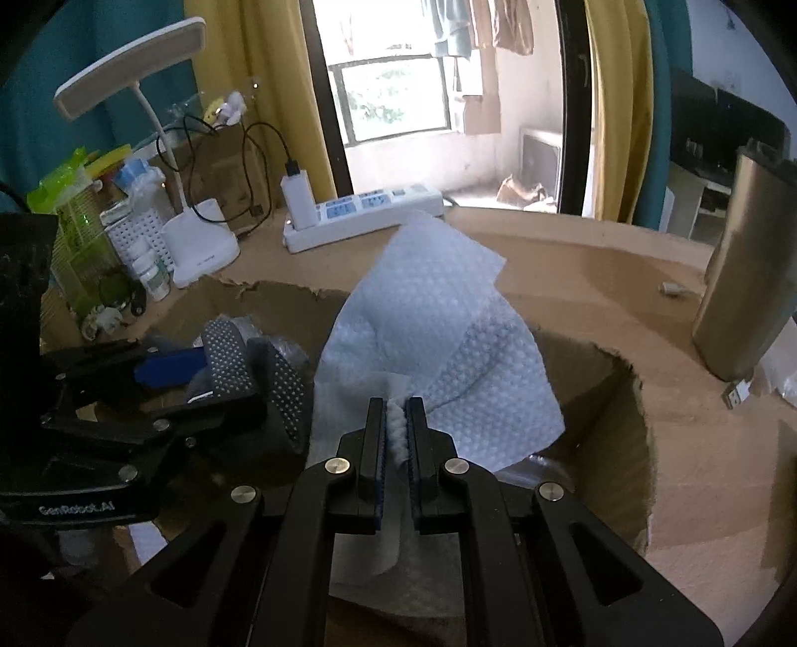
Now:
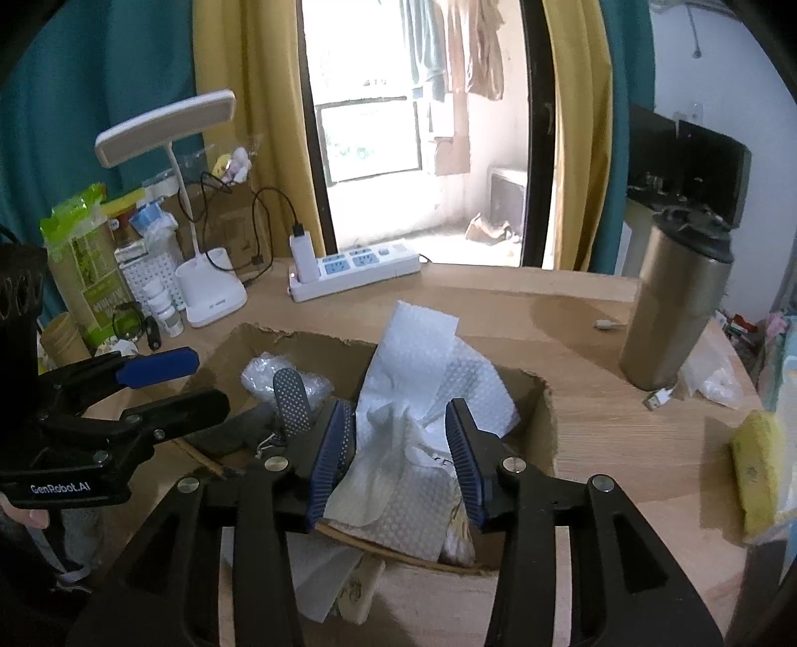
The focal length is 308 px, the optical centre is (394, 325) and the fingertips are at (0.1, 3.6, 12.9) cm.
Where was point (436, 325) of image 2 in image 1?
[459, 261]
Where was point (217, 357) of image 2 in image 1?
[171, 319]
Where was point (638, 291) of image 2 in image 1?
[725, 242]
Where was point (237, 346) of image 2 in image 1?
[197, 306]
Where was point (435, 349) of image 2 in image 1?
[454, 300]
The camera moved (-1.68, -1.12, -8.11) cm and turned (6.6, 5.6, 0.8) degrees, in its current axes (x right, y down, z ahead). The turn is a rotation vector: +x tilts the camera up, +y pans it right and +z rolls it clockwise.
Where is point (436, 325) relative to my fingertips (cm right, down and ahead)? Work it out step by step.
Same point in image 1: (459, 261)
Lens distortion: small
With the camera's turn undone = (459, 261) rotated by (-6.6, -5.6, -0.8) degrees = (427, 297)
Parallax in y = 297 - 325 = -28 px
Pixels from centre = 297 - 325 = -28 px
Depth = (focal length * move down - pixels from centre * move ahead) / parallax = (308 * (-1.12) - (-28) * (-8.11)) / (-28) = (-344.96 - 227.08) / (-28) = -572.04 / (-28) = 20.4 cm
Right of the camera = (x - centre x) * depth / focal length = (436 - 394) * 20.4 / 308 = 2.8 cm
Down from the camera = (y - centre y) * depth / focal length = (325 - 325) * 20.4 / 308 = 0.0 cm
Offset = (right, down, depth) - fingertips = (2.8, 0.0, 20.4) - (0.1, 3.6, 12.9) = (2.7, -3.6, 7.5) cm
Would the fingertips close on that exact spot? no
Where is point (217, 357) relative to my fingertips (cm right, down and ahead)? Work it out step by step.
Same point in image 1: (171, 319)
Lens distortion: too large to triangulate
Depth: about 23.7 cm
Right of the camera: about -15.5 cm
Down from the camera: about 2.8 cm
Offset = (right, down, depth) - fingertips = (-15.5, 2.8, 23.7) - (0.1, 3.6, 12.9) = (-15.6, -0.8, 10.8) cm
Would the fingertips close on that exact spot? no
